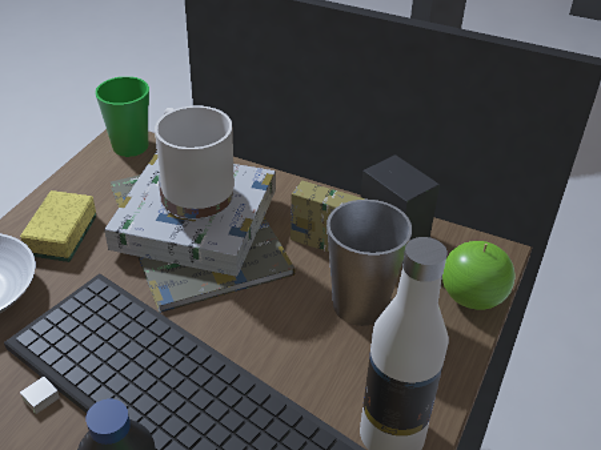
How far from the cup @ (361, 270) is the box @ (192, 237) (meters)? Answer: 0.206 m
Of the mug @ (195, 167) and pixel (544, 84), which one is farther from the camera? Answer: pixel (544, 84)
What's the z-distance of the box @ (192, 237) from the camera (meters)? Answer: 0.845 m
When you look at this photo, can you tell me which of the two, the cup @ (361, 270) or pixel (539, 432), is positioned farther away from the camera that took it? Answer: pixel (539, 432)
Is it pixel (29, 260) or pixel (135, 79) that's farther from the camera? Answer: pixel (135, 79)
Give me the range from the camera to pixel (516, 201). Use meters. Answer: 1.155 m
